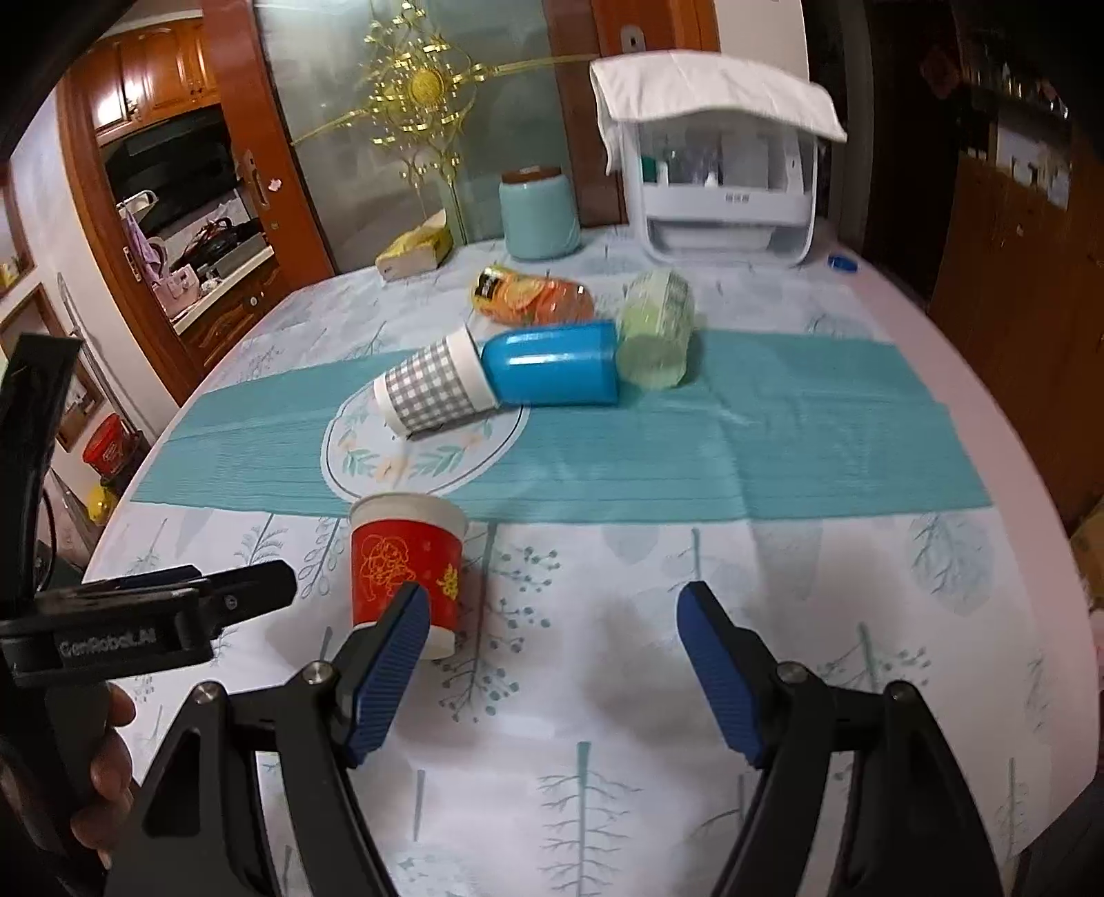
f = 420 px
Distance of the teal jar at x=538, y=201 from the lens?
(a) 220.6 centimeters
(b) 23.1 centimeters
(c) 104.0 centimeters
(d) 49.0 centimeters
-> (d)
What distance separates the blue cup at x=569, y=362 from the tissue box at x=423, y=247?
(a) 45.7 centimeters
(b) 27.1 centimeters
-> (a)
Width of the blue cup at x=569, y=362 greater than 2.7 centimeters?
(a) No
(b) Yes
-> (b)
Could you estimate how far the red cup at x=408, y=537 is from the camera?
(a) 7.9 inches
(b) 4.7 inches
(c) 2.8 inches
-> (a)
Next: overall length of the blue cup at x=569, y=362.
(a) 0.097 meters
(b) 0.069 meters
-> (a)
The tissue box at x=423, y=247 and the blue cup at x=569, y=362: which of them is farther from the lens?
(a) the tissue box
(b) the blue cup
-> (a)
